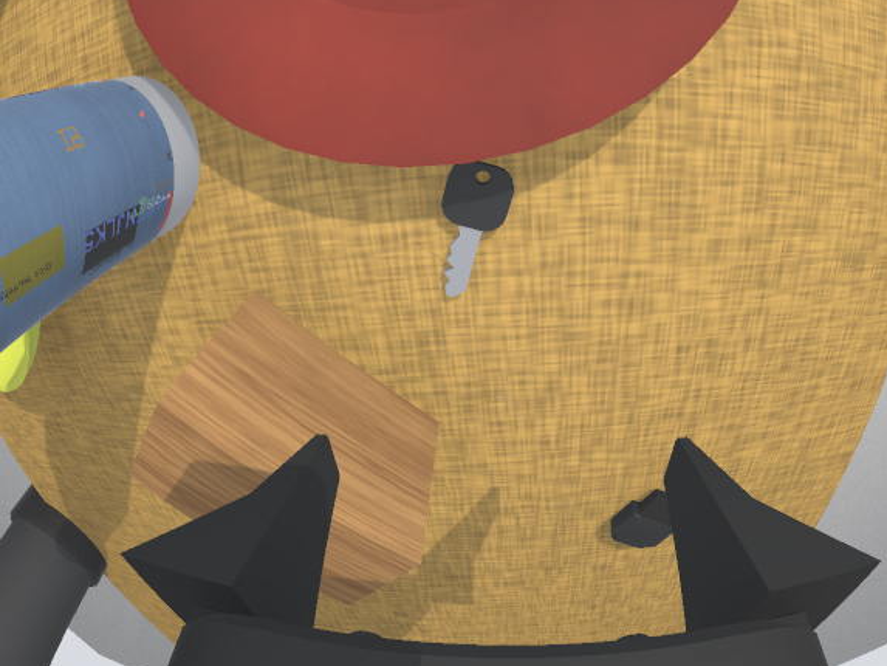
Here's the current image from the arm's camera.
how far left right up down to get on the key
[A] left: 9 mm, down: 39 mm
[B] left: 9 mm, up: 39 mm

B

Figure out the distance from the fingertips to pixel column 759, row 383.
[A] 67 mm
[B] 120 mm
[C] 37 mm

B

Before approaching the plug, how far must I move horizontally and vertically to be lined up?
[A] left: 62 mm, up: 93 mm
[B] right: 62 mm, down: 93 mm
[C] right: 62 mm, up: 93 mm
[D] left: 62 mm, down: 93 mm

B

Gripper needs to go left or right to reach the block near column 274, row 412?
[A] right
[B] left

B

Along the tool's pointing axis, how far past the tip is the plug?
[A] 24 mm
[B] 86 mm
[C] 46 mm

C

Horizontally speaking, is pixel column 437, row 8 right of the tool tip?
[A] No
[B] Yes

A

